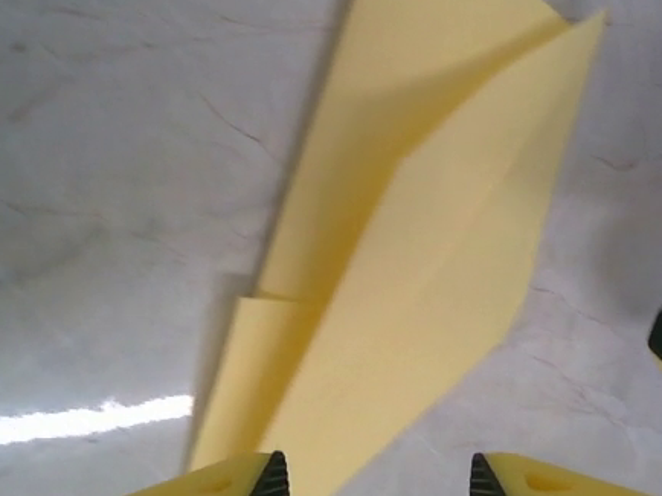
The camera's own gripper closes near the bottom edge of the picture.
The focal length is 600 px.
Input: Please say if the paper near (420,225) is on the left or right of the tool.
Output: right
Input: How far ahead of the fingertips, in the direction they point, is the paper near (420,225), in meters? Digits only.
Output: 0.090
